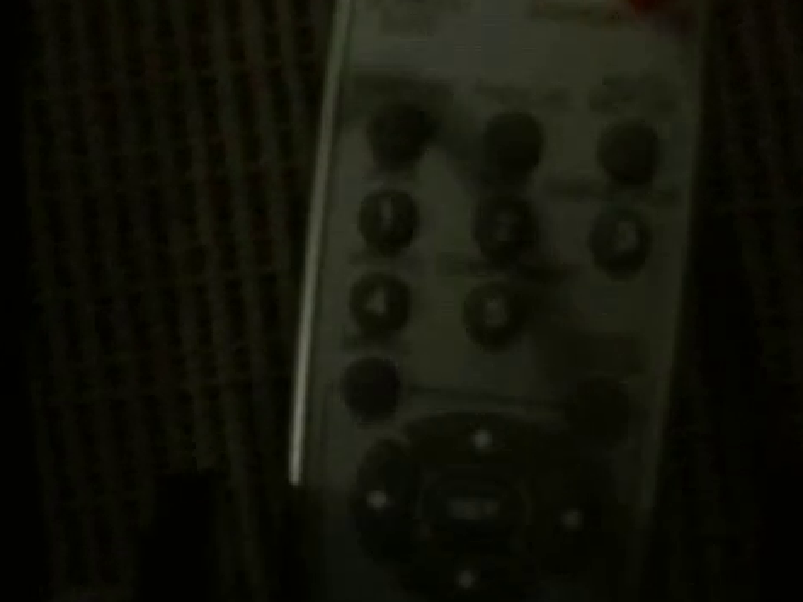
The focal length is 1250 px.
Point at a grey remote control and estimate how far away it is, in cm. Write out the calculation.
Location: (502, 199)
Endpoints: (303, 314), (676, 349)
Span in pixels = √((676 - 303)² + (349 - 314)²) = 375 px
Actual span ≈ 4.6 cm
Distance from the camera = focal length × actual span / span in pixels = 1250 × 4.6 / 375 = 15.3 cm
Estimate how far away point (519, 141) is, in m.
0.152
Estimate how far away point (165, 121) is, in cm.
18.2
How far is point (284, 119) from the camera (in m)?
0.182
